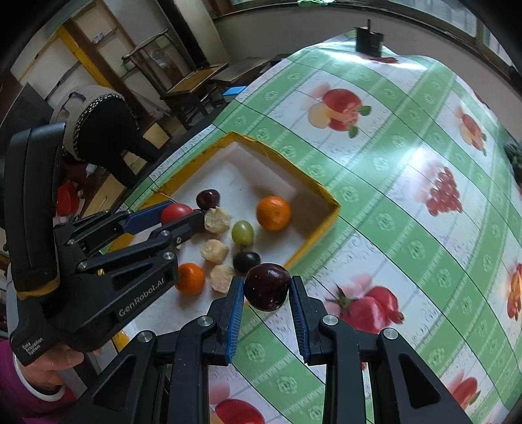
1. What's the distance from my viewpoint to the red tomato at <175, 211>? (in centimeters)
around 16.1 cm
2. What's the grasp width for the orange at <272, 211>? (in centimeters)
around 3.6 cm
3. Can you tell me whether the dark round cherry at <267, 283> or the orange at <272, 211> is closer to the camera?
the dark round cherry
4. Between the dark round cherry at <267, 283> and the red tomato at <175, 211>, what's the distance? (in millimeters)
around 104 mm
